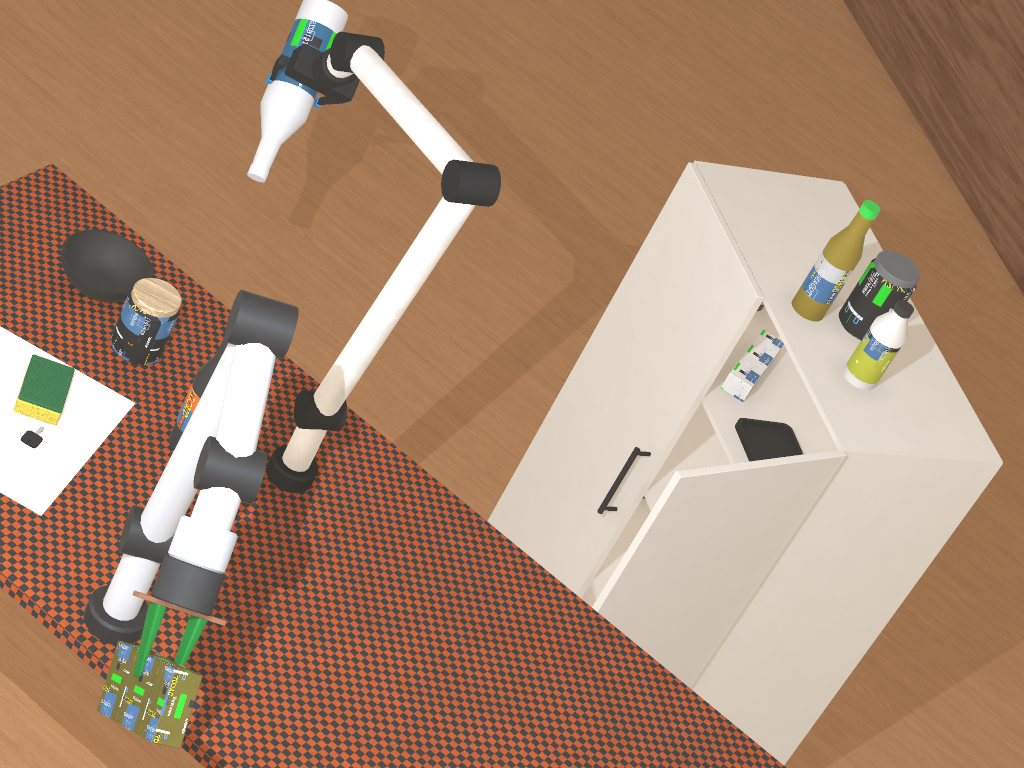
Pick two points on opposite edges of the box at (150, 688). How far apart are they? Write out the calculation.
Physical size ~ 9.7 cm
Edges: (137, 733), (161, 655)
Size in pixels = sqrt((161 - 137)**2 + (733 - 655)**2) = 82 px
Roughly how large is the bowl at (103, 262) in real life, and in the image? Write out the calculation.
Physical size ~ 12.4 cm
Edges: (76, 232), (128, 291)
Size in pixels = sqrt((128 - 76)**2 + (291 - 232)**2) = 79 px
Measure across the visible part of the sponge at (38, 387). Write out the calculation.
Physical size ~ 6.4 cm
Edges: (23, 382), (65, 396)
Size in pixels = sqrt((65 - 23)**2 + (396 - 382)**2) = 44 px
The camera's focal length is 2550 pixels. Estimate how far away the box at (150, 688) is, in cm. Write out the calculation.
Depth = focal length * physical size / size in pixels = 2550 * 9.7 / 82 = 301.6 cm
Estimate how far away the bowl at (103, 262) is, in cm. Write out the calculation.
Depth = focal length * physical size / size in pixels = 2550 * 12.4 / 79 = 400.3 cm
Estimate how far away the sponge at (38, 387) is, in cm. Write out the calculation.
Depth = focal length * physical size / size in pixels = 2550 * 6.4 / 44 = 370.9 cm
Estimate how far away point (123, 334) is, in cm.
391.0
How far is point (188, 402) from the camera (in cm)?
378.5
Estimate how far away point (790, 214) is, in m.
4.479
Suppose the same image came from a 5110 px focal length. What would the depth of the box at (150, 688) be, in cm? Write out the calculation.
Depth = focal length * physical size / size in pixels = 5110 * 9.7 / 82 = 604.5 cm
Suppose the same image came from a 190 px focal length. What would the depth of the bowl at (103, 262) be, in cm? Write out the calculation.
Depth = focal length * physical size / size in pixels = 190 * 12.4 / 79 = 29.8 cm
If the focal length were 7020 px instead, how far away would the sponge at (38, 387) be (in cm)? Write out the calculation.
Depth = focal length * physical size / size in pixels = 7020 * 6.4 / 44 = 1021.1 cm
